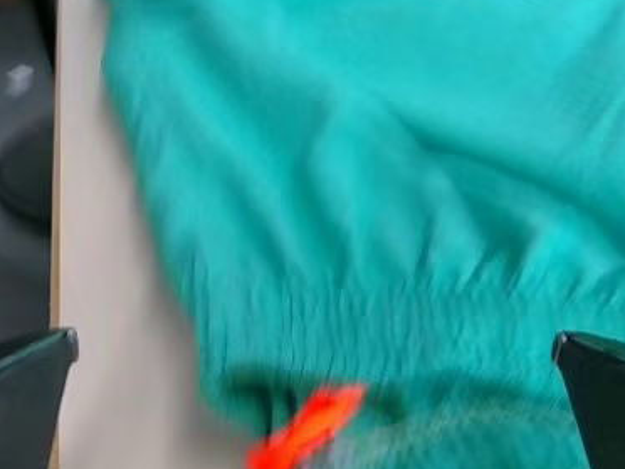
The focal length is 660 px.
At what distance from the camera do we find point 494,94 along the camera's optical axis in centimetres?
23.9

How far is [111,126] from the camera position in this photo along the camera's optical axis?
244 mm

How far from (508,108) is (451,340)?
10.9cm

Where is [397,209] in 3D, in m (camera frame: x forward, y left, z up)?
(0.197, -0.025, 0.007)

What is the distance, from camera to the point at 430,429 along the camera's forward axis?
0.464 ft

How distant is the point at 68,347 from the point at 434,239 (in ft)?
0.363

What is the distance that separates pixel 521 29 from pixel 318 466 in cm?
20.2

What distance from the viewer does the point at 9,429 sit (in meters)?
0.074

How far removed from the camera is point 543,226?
0.601ft

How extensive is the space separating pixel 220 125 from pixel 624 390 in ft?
0.556

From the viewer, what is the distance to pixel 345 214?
0.646 feet

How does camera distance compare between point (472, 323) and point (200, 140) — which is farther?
point (200, 140)

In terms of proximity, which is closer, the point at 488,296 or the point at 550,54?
the point at 488,296

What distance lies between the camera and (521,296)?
0.540 ft

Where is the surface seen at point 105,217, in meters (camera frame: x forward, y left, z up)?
(0.212, 0.067, 0.005)

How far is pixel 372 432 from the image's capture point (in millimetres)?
143

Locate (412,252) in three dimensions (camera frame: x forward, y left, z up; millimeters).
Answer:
(183, -27, -5)

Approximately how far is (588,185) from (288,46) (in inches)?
4.75

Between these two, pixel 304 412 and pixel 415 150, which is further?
pixel 415 150

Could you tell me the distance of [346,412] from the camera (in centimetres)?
14.6
